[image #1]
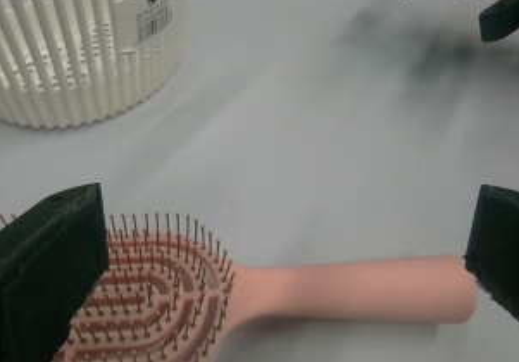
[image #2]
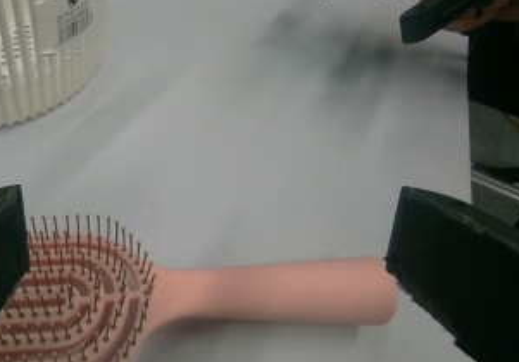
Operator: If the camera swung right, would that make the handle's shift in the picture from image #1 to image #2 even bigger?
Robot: yes
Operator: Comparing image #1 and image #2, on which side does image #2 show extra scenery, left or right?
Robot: right
